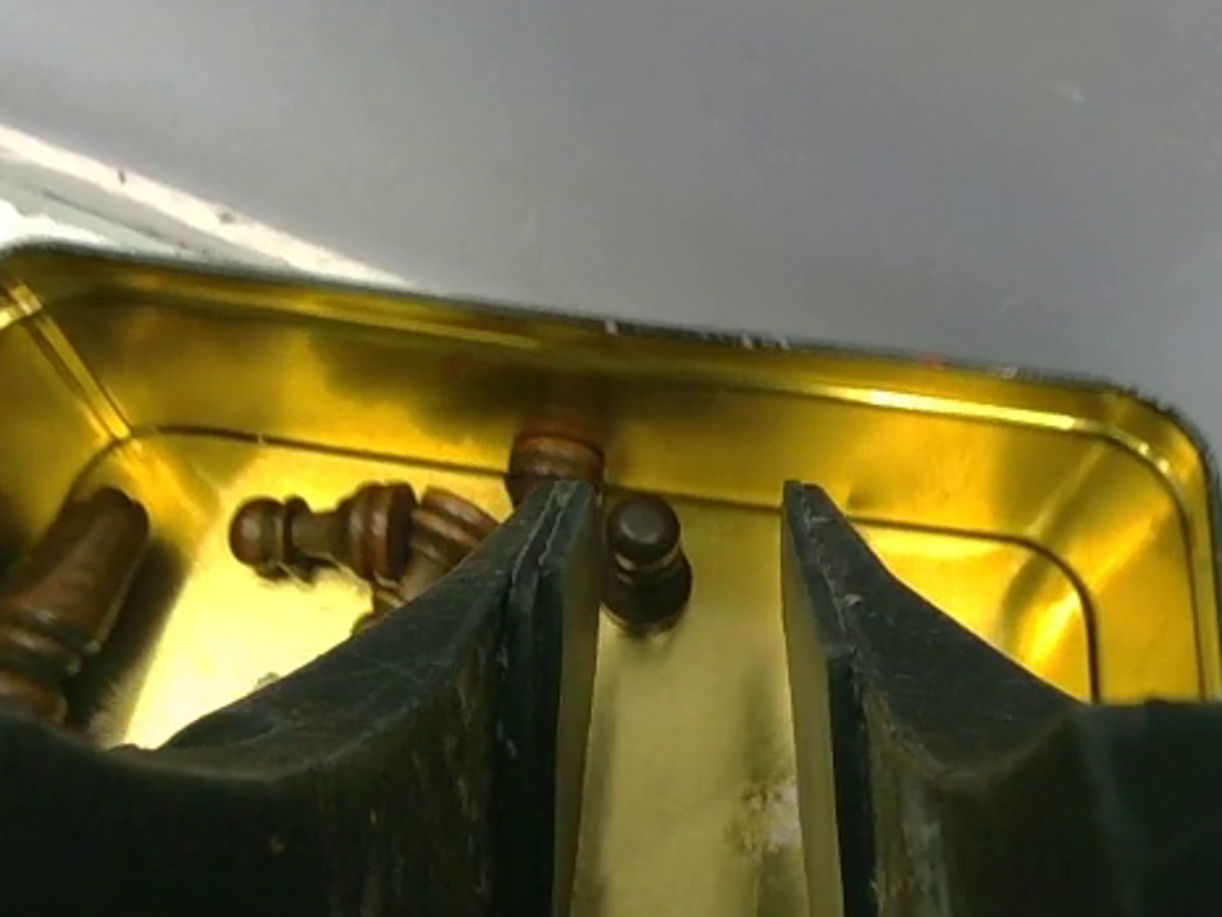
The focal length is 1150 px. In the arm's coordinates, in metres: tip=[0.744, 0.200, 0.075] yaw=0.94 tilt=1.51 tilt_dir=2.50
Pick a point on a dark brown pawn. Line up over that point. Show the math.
Dark brown pawn: at (59, 603)
Going straight down, the gripper lands at: (676, 631)
Offset right in the image ≈ -0.089 m
Offset up in the image ≈ -0.004 m
Image right, in the arm's axes = (cos(yaw), sin(yaw)) = (cos(0.94), sin(0.94)) = (0.590, 0.808)
Image up, in the arm's axes = (-sin(yaw), cos(yaw)) = (-0.808, 0.590)
Move = offset right * image right + offset up * image up = -0.089 * (0.590, 0.808) + (-0.004) * (-0.808, 0.590) = (-0.049, -0.074) m
Target = tip + move = (0.744, 0.200) + (-0.049, -0.074) = (0.695, 0.126) m
Length of the move = sqrt((-0.049)^2 + (-0.074)^2) = 0.089 m
Lined up before moving (within 0.02 m)? 0.089 >= 0.02, so no
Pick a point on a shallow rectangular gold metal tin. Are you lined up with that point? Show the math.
Shallow rectangular gold metal tin: at (206, 387)
Going straight down, the gripper lands at: (676, 631)
Offset right in the image ≈ -0.077 m
Offset up in the image ≈ 0.033 m
Image right, in the arm's axes = (cos(yaw), sin(yaw)) = (cos(0.94), sin(0.94)) = (0.590, 0.808)
Image up, in the arm's axes = (-sin(yaw), cos(yaw)) = (-0.808, 0.590)
Move = offset right * image right + offset up * image up = -0.077 * (0.590, 0.808) + 0.033 * (-0.808, 0.590) = (-0.072, -0.043) m
Target = tip + move = (0.744, 0.200) + (-0.072, -0.043) = (0.672, 0.157) m
Length of the move = sqrt((-0.072)^2 + (-0.043)^2) = 0.084 m
Lined up (within 0.02 m)? 0.084 >= 0.02, so no
